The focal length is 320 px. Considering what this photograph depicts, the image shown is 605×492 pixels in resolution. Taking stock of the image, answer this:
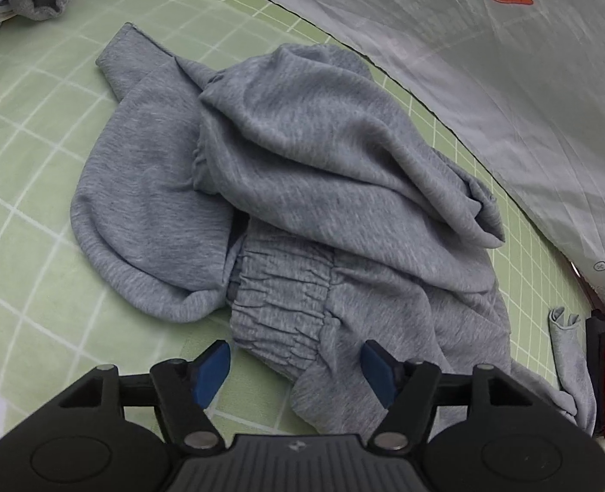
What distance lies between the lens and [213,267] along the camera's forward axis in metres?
0.142

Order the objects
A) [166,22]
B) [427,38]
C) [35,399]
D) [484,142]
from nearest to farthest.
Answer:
[35,399]
[166,22]
[427,38]
[484,142]

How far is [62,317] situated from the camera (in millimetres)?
126

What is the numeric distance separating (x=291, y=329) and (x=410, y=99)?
0.308 meters

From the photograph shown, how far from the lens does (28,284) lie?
12.1 cm

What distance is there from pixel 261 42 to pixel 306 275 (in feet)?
0.750

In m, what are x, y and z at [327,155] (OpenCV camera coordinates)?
(0.010, -0.037, 0.128)

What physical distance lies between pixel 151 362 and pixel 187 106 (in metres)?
0.147

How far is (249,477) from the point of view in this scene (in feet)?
0.151

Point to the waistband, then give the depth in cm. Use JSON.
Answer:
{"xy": [284, 302], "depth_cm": 13.6}

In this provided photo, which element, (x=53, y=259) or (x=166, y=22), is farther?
(x=166, y=22)

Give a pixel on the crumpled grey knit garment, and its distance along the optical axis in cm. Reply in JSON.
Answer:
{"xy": [297, 165], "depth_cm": 13.5}

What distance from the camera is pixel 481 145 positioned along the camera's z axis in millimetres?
358

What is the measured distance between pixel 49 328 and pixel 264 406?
4.91 inches

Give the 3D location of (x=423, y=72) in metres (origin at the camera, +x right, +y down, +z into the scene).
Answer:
(0.145, -0.212, 0.329)

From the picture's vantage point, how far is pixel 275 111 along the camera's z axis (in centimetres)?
13.2

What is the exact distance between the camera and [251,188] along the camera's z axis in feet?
0.420

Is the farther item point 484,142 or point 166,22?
point 484,142

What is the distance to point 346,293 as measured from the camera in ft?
0.450

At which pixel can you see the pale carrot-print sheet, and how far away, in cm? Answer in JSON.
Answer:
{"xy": [511, 66], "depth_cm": 27.5}
